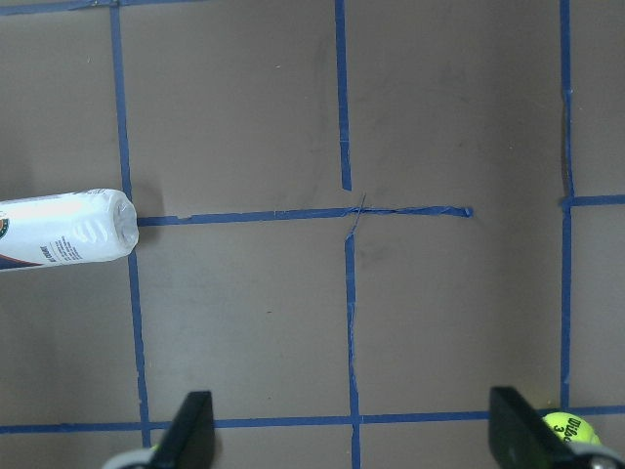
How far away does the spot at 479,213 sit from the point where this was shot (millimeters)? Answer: 494 millimetres
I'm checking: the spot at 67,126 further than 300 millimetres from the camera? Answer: Yes
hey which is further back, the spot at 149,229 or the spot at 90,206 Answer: The spot at 149,229
